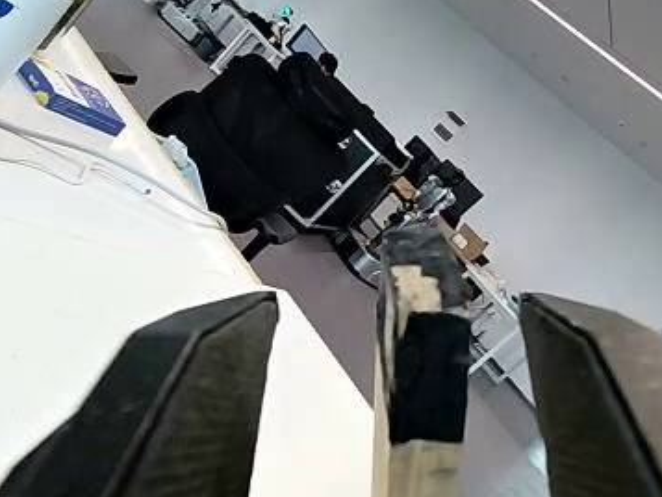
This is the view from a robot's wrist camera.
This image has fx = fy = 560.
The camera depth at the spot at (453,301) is 3.1 inches.
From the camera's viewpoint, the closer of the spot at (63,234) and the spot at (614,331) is the spot at (614,331).
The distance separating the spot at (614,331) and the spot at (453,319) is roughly 0.8 inches.
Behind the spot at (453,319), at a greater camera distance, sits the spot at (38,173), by 19.1 inches.
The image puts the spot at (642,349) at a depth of 2.6 inches.
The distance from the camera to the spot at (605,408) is 2.4 inches.
